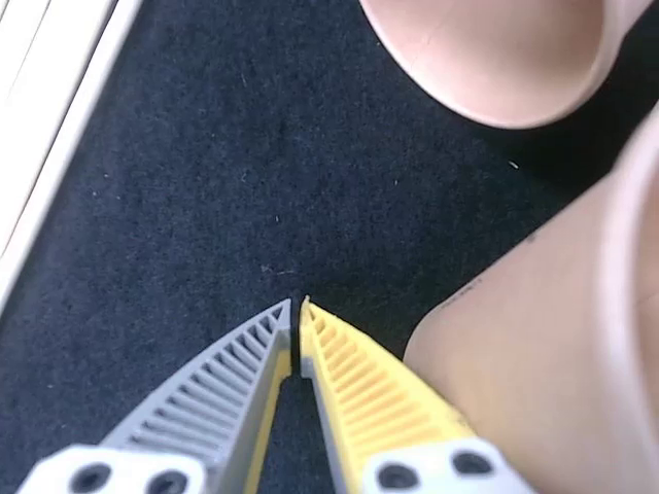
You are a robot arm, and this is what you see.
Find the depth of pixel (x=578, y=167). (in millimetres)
138 millimetres.
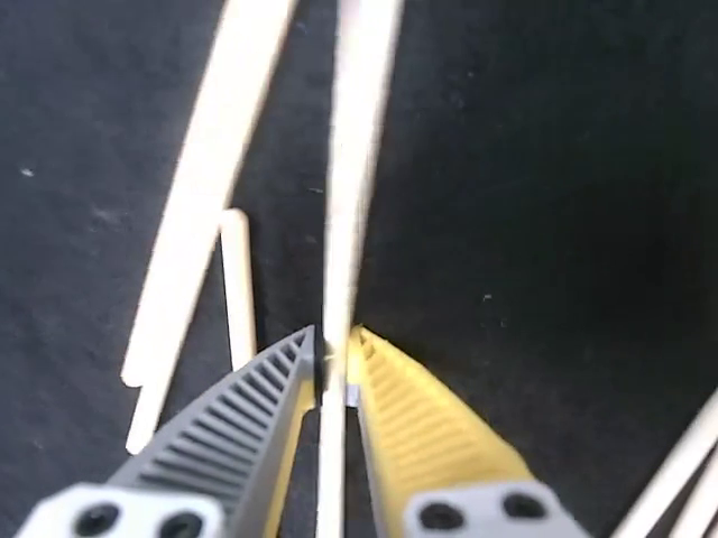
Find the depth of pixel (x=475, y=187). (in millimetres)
113 millimetres.
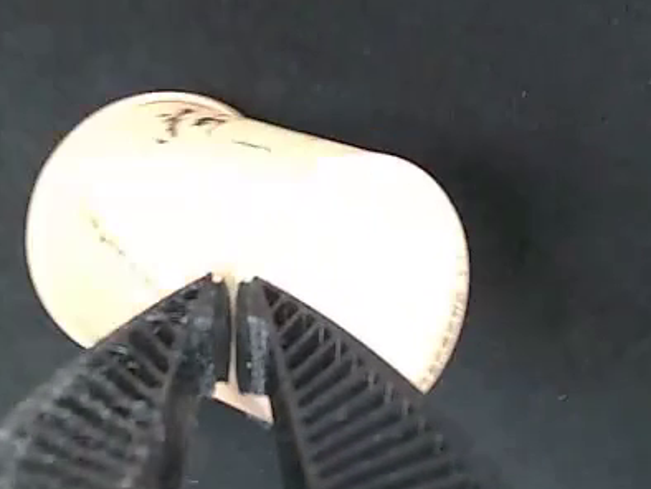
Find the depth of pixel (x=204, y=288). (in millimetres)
133 millimetres.
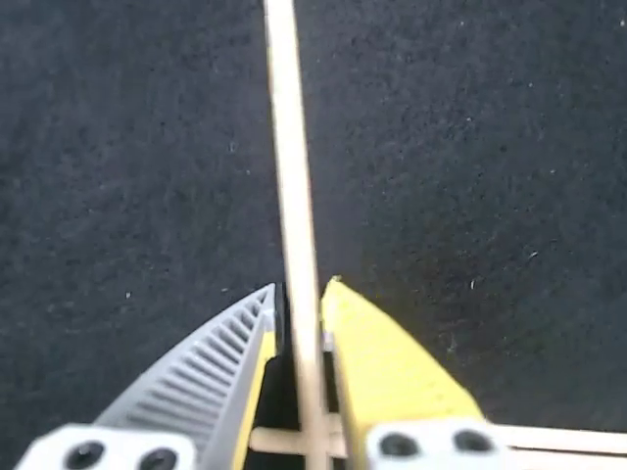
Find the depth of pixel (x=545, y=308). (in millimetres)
144 millimetres.
